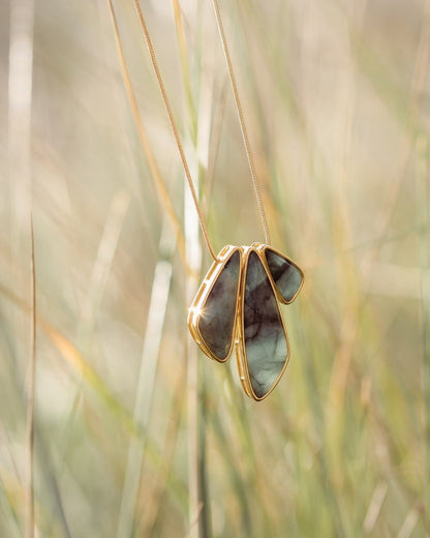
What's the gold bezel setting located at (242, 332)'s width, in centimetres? I'd estimate 1.2 cm.
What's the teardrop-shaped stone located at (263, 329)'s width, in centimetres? I'd estimate 1.0 cm.
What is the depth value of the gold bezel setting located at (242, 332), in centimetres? Around 24.0 cm.
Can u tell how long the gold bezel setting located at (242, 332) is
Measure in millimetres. That's around 38 mm.
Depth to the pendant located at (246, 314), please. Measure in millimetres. It's roughly 241 mm from the lens.
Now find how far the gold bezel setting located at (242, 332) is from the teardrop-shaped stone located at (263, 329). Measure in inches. The distance is about 0.3 in.
